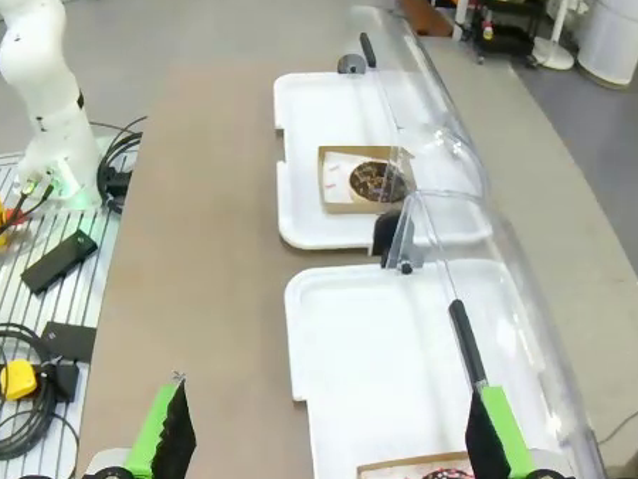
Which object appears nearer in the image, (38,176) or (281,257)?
(281,257)

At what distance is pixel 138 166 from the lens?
83.1 centimetres

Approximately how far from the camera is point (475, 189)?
2.100 ft

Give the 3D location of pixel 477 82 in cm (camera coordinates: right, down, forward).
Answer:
(86.9, -86.7, 268.3)

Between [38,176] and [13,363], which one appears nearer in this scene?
[13,363]

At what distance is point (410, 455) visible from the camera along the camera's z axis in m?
0.514

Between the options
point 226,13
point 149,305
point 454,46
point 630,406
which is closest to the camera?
point 149,305

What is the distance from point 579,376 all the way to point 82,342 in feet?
4.968

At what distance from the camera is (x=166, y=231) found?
734 millimetres

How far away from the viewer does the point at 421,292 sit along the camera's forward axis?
0.659 m

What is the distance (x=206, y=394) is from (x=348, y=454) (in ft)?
0.575

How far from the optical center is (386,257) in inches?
25.45

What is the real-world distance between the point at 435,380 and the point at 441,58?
2642 millimetres

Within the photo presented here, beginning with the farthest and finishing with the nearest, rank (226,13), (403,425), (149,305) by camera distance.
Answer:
(226,13) > (149,305) > (403,425)

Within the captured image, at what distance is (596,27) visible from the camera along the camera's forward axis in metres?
2.680

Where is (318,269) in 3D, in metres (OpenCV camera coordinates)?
(-0.001, 0.038, 0.656)

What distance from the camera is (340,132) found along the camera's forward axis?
0.884 metres

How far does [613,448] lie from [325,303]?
1325 millimetres

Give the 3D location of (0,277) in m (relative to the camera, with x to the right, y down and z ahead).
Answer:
(-0.598, 0.064, 0.847)

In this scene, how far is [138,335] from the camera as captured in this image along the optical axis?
2.016 feet

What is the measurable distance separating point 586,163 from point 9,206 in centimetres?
237.3

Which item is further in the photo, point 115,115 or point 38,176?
point 115,115

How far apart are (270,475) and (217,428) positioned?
0.080m
